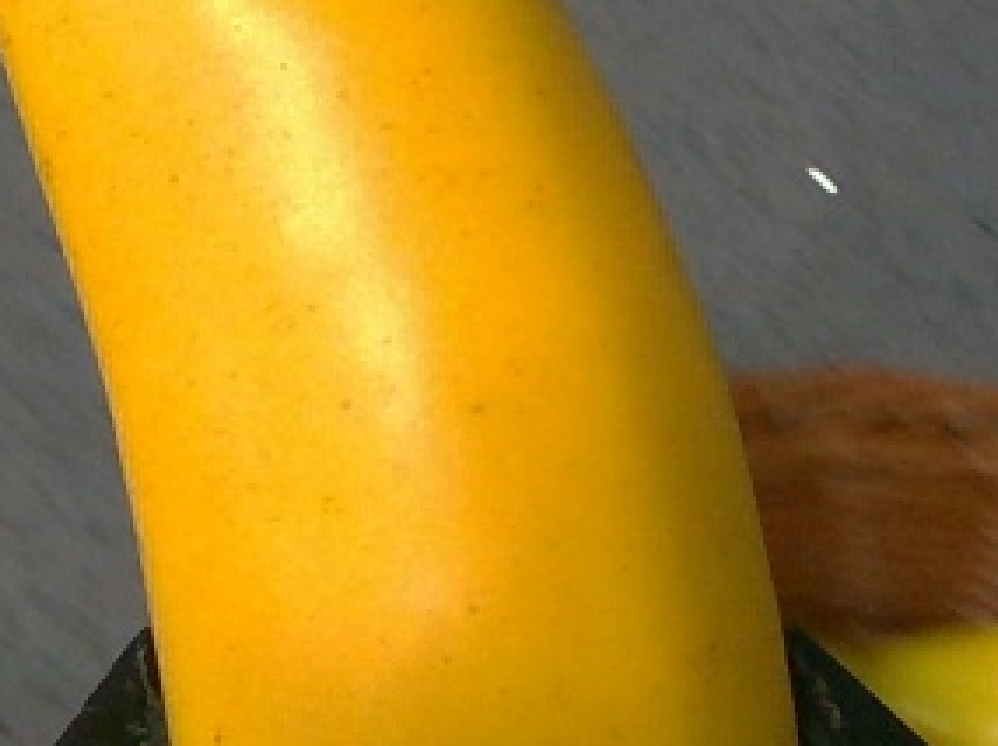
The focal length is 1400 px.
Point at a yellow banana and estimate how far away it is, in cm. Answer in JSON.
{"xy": [358, 404], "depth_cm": 7.4}
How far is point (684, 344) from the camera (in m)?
0.082
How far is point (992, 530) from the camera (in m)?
0.229
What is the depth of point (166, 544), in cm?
8.2
